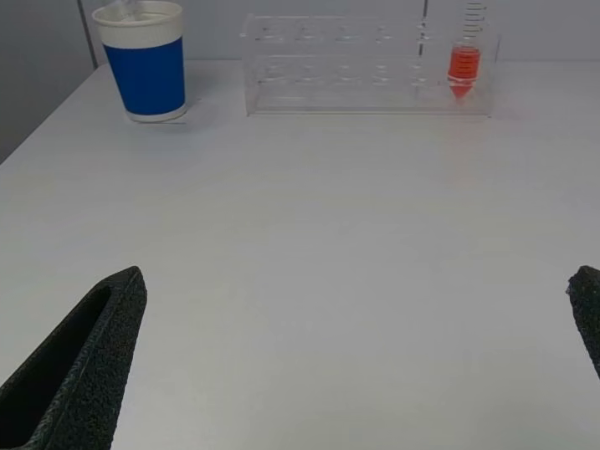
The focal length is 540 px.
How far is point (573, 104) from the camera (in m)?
0.546
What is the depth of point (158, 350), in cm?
29.0
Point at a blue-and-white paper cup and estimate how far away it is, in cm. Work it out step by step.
Position in the image: (141, 26)
Opposite edges: (110, 62), (183, 59)
Size in the image = √((183 - 110)² + (62 - 59)²) = 73 px
Physical size ≈ 6.6 cm
Depth = focal length × physical size / size in the image = 540 × 6.6 / 73 = 48.8 cm
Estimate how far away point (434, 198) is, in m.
0.407
